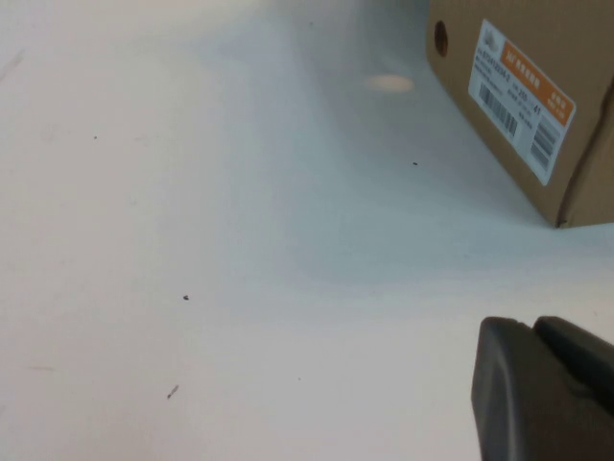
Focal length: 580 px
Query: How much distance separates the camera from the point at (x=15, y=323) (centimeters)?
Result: Roughly 26.3 cm
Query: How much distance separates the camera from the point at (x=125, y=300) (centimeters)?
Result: Roughly 27.4 cm
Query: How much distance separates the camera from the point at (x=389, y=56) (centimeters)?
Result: Roughly 47.0 cm
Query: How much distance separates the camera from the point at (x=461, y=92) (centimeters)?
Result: Roughly 40.0 cm
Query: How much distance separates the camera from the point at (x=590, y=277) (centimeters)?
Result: Roughly 29.2 cm
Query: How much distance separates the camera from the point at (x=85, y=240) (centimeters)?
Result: Roughly 30.3 cm
